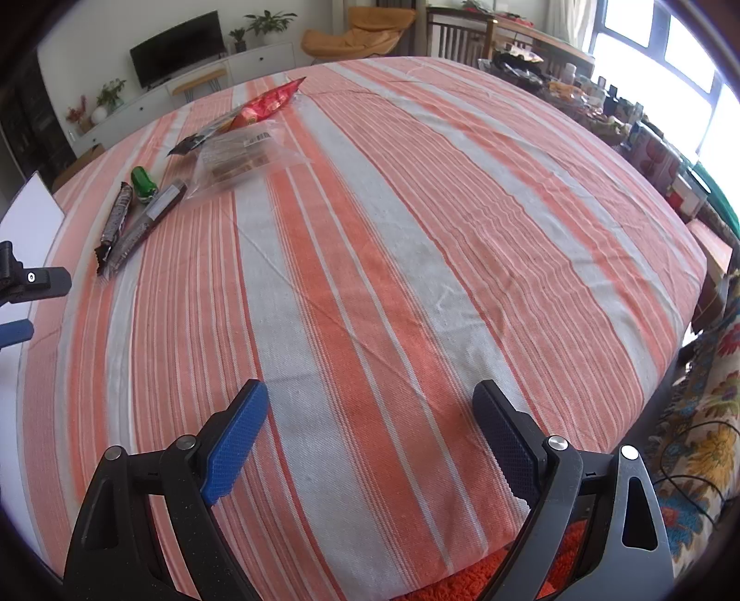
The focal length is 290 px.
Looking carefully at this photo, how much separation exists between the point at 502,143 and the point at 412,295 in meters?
0.212

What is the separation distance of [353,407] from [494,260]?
0.361 feet

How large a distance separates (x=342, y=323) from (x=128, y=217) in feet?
0.800

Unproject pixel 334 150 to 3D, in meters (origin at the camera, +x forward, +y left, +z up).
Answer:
(0.215, 0.027, 0.131)

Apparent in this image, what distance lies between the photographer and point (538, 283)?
142 millimetres

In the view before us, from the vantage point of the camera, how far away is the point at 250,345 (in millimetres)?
129

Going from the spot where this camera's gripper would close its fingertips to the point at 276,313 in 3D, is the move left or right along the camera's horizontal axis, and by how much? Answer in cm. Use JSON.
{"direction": "left", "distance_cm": 4.5}

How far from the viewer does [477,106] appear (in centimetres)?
28.5

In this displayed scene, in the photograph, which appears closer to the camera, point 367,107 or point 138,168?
point 138,168

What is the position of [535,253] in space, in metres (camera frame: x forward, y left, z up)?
(0.153, -0.105, 0.033)

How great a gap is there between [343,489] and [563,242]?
19.5 centimetres

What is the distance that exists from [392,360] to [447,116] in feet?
0.919

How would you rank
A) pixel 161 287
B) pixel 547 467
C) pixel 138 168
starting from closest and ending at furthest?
pixel 547 467, pixel 161 287, pixel 138 168

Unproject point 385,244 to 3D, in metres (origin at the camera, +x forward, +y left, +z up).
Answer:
(0.158, -0.011, 0.035)

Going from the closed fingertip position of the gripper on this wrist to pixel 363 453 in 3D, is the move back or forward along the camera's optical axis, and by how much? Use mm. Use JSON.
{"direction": "back", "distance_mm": 26}

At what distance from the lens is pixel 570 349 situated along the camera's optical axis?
12.1cm

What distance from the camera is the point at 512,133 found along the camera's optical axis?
0.243 meters

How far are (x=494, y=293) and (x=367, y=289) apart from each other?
0.066 meters

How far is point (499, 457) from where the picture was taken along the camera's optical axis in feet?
0.268

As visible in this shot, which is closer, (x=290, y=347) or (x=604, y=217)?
(x=290, y=347)

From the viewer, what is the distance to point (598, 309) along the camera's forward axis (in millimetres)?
131

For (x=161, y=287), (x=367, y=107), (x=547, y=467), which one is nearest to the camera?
(x=547, y=467)

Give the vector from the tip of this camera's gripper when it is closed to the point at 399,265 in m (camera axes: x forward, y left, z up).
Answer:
(0.021, -0.017, 0.058)

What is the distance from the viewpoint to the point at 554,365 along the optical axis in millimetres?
117

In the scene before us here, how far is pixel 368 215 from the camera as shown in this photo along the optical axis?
171 millimetres

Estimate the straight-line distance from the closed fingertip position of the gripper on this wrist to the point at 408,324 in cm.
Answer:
3.4

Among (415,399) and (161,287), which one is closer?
(415,399)
